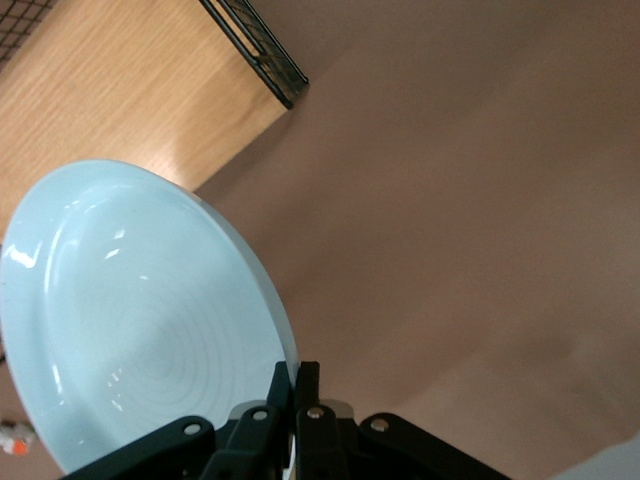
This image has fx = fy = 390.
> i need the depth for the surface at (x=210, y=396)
About 17.5 cm.
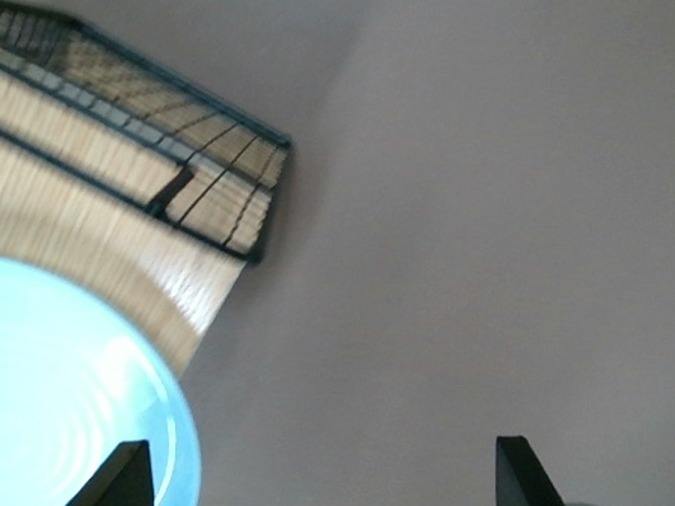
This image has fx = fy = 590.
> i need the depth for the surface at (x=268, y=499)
About 47.7 cm.
